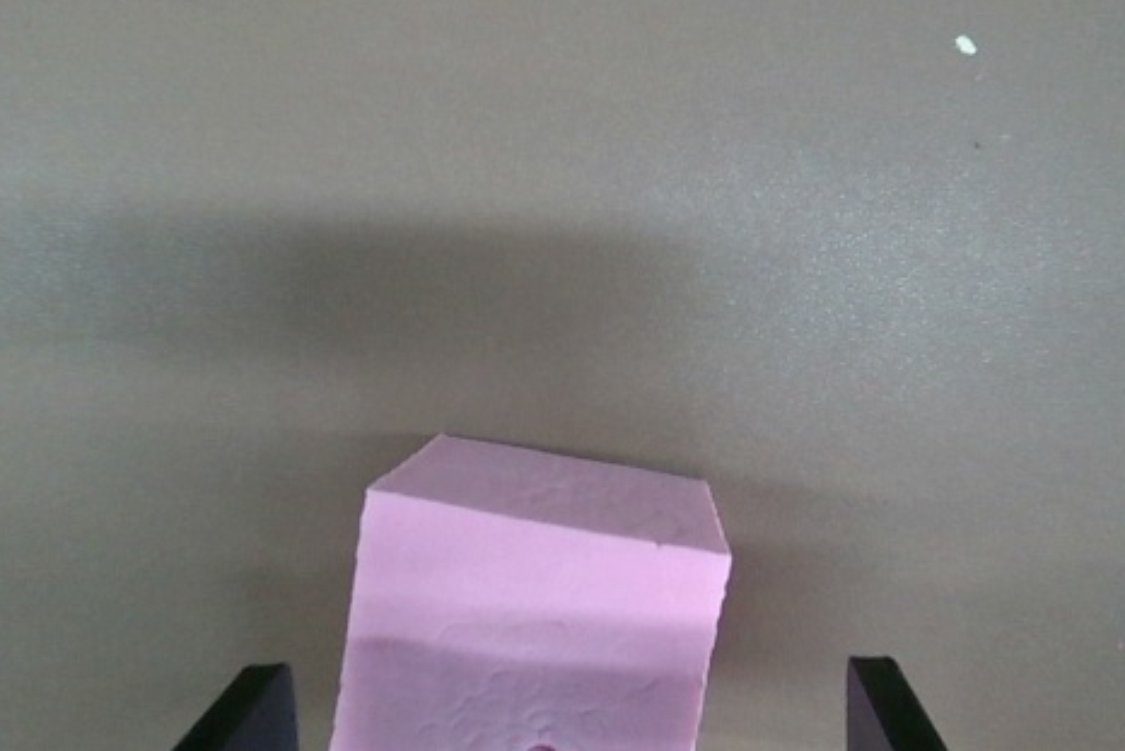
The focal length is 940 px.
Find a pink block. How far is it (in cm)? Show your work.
Pixel: (539, 592)
Edges: (348, 623), (702, 687)
Size in pixels = √((702 − 348)² + (687 − 623)²) = 360 px
Physical size ≈ 6.1 cm
Depth = focal length × physical size ÷ size in pixels = 940 × 6.1 ÷ 360 = 15.9 cm
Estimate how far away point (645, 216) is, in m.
0.210
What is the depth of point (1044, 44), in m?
0.209
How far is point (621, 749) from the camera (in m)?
0.159
